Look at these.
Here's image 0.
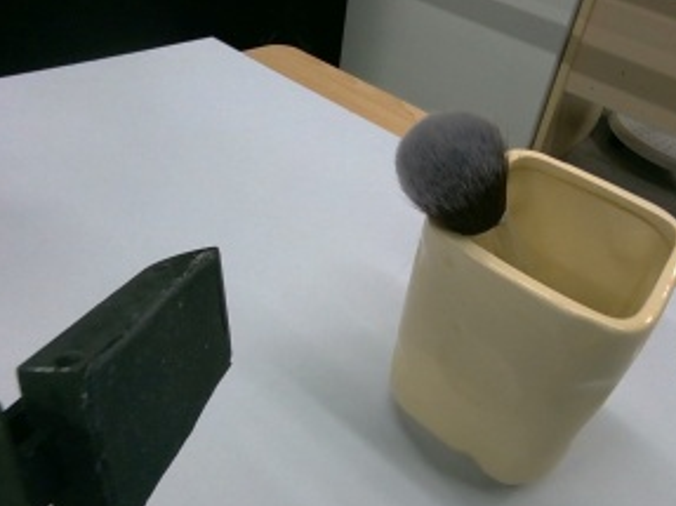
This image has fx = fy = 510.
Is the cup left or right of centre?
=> Right.
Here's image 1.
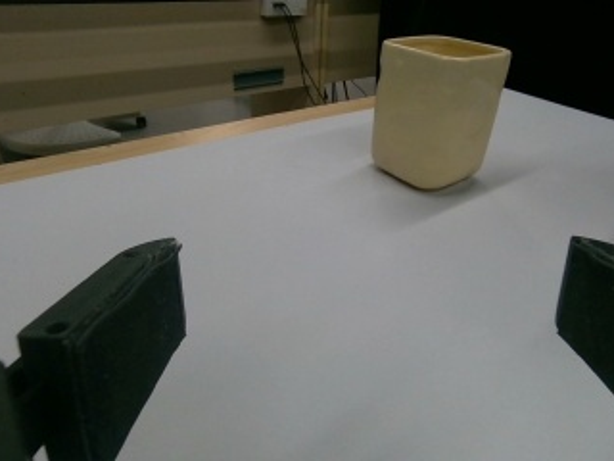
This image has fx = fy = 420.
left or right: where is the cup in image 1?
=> Right.
